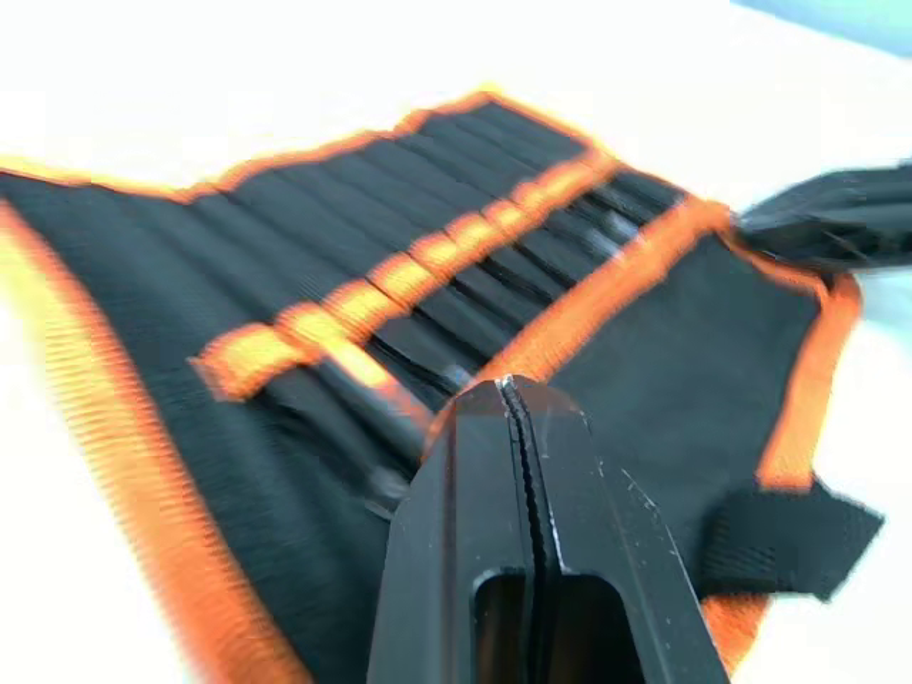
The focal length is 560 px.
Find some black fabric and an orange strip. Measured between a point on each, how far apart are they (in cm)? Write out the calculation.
Black fabric: pixel (755, 523), depth: about 11.9 cm
Orange strip: pixel (232, 640), depth: about 8.6 cm
Offset in the image plane: about 9.9 cm
Depth offset = 11.9 - 8.6 = 3.3 cm
Distance = sqrt(offset in the image plane^2 + depth offset^2) = sqrt(9.9^2 + 3.3^2) = 10.4 cm
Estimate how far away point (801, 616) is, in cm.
10.3
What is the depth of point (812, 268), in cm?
18.5
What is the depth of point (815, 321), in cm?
18.2
